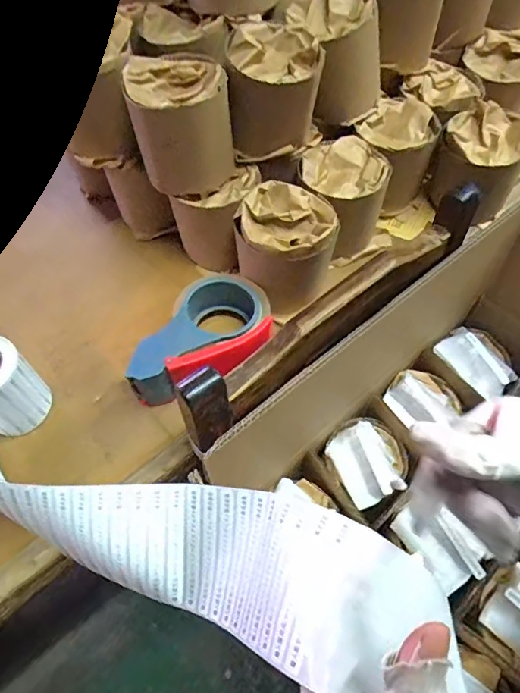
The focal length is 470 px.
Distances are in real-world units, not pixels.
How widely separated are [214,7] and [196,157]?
190 mm

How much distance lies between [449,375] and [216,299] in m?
0.325

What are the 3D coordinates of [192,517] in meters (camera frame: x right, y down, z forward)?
(-0.047, 0.119, 0.330)

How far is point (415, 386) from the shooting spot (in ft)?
1.975

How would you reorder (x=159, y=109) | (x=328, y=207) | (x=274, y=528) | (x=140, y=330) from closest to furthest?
1. (x=274, y=528)
2. (x=159, y=109)
3. (x=328, y=207)
4. (x=140, y=330)

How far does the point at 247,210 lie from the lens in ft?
1.560

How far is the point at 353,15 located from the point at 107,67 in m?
0.267

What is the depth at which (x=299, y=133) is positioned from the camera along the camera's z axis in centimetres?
52.7

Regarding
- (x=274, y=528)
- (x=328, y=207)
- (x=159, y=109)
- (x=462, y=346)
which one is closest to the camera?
(x=274, y=528)

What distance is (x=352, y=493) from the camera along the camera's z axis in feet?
1.774

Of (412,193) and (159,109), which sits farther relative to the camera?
(412,193)

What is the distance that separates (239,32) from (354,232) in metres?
0.244

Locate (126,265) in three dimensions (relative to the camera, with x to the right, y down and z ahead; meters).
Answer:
(-0.166, -0.101, 0.590)

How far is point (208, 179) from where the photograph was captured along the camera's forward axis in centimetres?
50.8

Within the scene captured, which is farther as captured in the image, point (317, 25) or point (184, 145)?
point (317, 25)

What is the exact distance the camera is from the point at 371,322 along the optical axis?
0.412m

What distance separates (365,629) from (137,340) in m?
0.391

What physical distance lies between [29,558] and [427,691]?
0.353 meters

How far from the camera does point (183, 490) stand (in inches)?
13.11

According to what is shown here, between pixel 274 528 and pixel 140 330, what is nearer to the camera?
pixel 274 528

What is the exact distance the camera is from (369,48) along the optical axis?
1.749ft

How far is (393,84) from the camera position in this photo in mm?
597

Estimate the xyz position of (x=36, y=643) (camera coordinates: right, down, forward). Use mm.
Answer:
(-506, 672, 1073)
